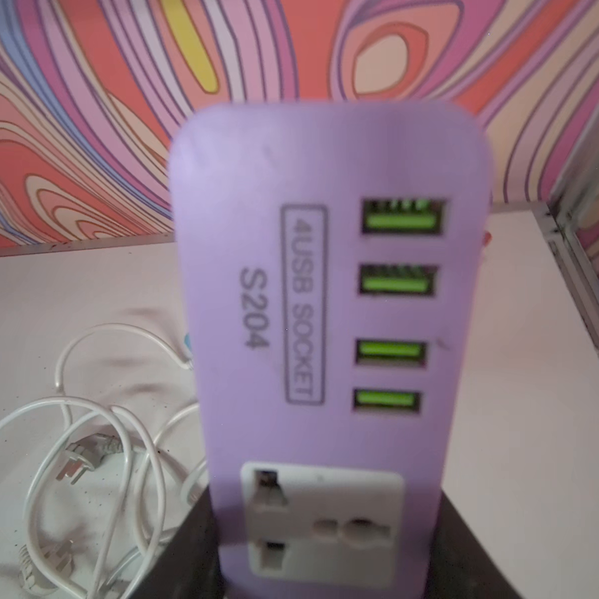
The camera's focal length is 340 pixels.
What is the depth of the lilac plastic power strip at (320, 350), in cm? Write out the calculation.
True size ~ 4.7 cm
Edge pixels: (191, 350), (463, 350)
Size in pixels = 463 - 191 = 272 px
Distance from the camera = focal length * true size / size in pixels = 340 * 4.7 / 272 = 5.9 cm
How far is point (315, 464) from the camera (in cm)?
6.5
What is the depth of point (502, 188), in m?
0.483
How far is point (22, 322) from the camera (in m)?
0.472
